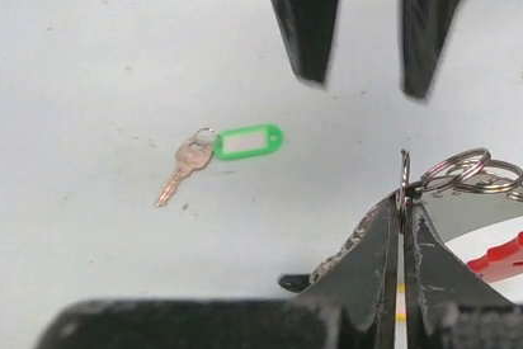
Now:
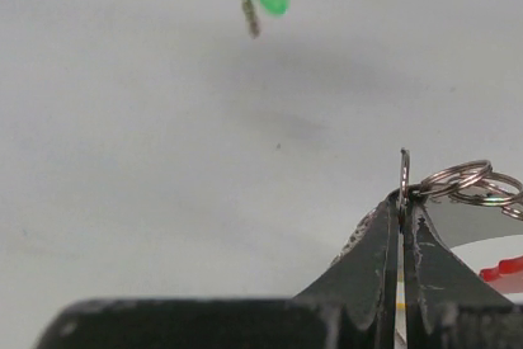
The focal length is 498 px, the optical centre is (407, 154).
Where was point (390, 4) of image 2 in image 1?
[271, 15]
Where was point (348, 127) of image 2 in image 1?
[259, 163]
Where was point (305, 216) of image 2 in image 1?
[235, 277]
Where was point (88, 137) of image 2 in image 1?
out of view
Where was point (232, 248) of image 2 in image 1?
hidden
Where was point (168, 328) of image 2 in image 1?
on the gripper
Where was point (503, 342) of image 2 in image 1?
on the gripper
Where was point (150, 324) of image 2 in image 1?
on the gripper
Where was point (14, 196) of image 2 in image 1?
out of view
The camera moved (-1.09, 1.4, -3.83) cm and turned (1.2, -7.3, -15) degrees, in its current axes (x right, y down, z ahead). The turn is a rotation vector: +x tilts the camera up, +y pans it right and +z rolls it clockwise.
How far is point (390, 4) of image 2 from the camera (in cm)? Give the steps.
Same point in image 1: (271, 15)
Lens distortion: small
Corrected for the turn = (271, 15) rotated by (-1.2, 7.3, 15) degrees = (375, 7)
Parallax in x = 375 − 390 = -15 px
Pixels from centre = 375 − 407 = -32 px
Depth = (focal length × move right − pixels from centre × move ahead) ÷ parallax = (498 × (-1.09) − (-32) × (-3.83)) ÷ (-15) = (-542.82 − 122.56) ÷ (-15) = -665.38 ÷ (-15) = 44.4 cm
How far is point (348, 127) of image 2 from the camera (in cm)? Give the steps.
Same point in image 1: (259, 163)
Lens distortion: small
Corrected for the turn = (259, 163) rotated by (-1.2, 7.3, 15) degrees = (326, 144)
Parallax in x = 326 − 348 = -22 px
Pixels from centre = 326 − 407 = -81 px
Depth = (focal length × move right − pixels from centre × move ahead) ÷ parallax = (498 × (-1.09) − (-81) × (-3.83)) ÷ (-22) = (-542.82 − 310.23) ÷ (-22) = -853.05 ÷ (-22) = 38.8 cm
